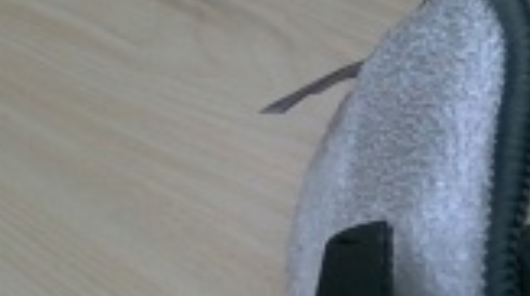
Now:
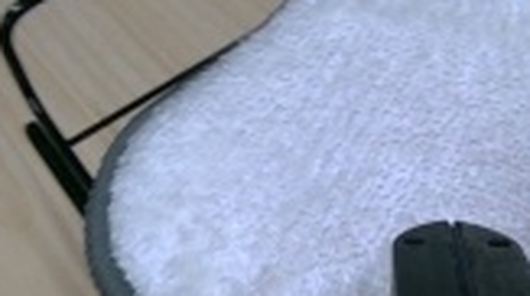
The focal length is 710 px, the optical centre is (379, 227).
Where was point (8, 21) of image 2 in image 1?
out of view
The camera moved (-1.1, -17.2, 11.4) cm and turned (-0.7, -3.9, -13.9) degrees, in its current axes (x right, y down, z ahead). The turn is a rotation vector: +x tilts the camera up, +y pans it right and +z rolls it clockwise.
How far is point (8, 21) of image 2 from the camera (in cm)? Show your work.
Match in image 1: out of view, so can't triangulate
Estimated depth ≈ 23.3 cm
